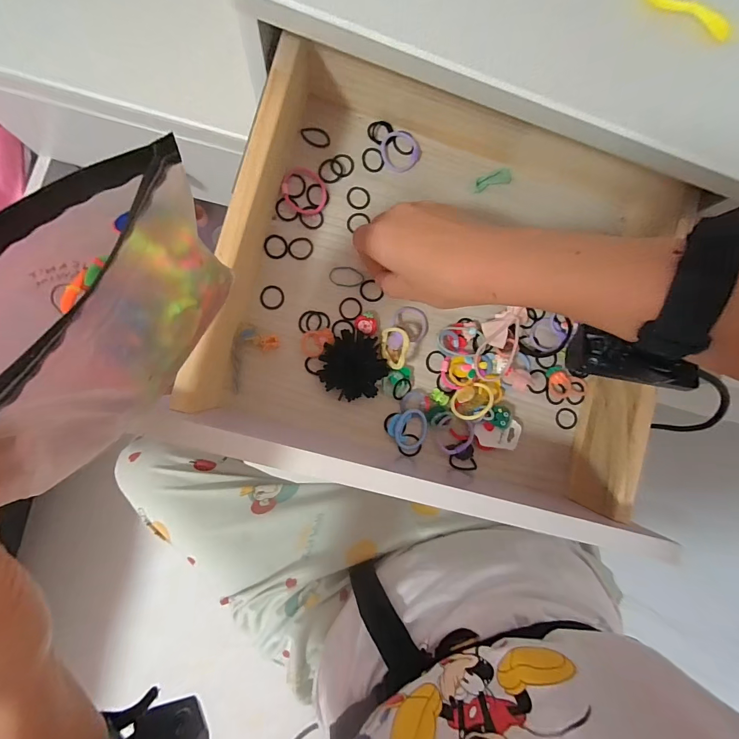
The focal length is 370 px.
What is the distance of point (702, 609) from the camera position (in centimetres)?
59.9

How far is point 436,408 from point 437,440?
2.9 centimetres

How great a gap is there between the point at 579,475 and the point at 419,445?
14.3 centimetres

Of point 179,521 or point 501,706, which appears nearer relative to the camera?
point 501,706

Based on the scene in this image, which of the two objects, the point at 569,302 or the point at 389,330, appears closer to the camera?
the point at 569,302

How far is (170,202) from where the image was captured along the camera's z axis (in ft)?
0.486

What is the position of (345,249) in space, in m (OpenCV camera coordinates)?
(-0.021, -0.105, 0.324)

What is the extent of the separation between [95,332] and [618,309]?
0.772 feet

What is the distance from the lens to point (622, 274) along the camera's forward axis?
18.6 cm

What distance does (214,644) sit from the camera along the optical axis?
0.962 meters

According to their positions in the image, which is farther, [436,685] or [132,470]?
[132,470]

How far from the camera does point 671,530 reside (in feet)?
2.019

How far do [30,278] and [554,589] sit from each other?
1.441 feet

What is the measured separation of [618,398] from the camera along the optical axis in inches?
12.15

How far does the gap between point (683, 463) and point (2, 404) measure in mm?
750

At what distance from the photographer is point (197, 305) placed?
0.180 meters

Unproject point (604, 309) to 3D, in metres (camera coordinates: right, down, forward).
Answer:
(0.124, -0.031, 0.194)

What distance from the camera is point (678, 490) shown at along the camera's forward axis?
0.582 meters

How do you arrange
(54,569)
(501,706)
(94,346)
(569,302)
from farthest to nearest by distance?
(54,569)
(501,706)
(569,302)
(94,346)

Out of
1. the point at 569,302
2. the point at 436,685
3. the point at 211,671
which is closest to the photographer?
the point at 569,302

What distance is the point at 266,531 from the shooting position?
44.0 centimetres

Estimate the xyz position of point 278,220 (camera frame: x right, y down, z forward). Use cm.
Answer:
(-7.9, -12.9, 31.9)

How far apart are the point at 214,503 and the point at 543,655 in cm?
35.9
